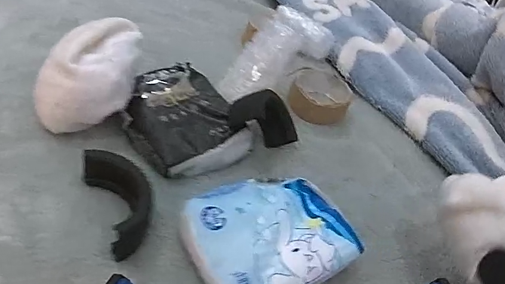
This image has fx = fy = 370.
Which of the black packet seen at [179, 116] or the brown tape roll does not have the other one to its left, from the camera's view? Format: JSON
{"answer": "the black packet"}

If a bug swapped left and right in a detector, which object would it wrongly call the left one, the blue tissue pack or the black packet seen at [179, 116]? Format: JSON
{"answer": "the blue tissue pack"}

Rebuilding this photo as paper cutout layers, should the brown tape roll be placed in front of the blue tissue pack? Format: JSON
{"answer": "no"}

